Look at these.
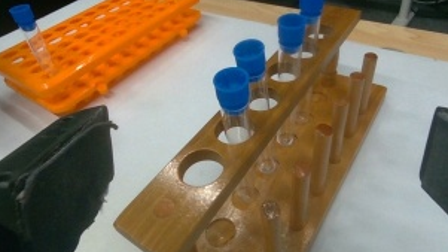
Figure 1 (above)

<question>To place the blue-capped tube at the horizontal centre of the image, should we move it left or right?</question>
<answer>Right</answer>
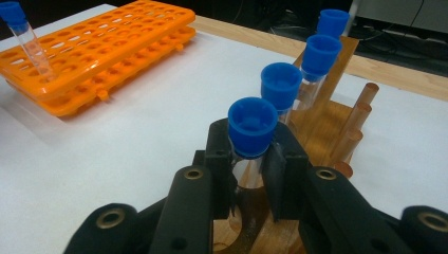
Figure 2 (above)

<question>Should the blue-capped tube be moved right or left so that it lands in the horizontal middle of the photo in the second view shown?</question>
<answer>Right</answer>
